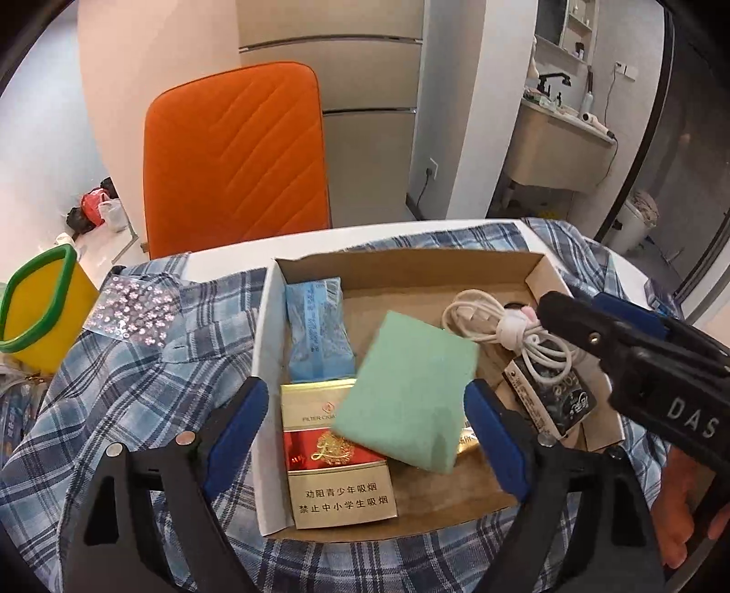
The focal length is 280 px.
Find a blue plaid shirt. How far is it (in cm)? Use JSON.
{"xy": [135, 396], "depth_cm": 14.4}
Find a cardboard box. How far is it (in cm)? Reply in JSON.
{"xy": [414, 283], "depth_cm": 22.9}
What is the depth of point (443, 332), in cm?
18.6
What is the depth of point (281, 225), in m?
0.439
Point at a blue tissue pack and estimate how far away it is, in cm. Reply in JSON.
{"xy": [320, 355], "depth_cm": 16.5}
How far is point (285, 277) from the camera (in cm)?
20.7
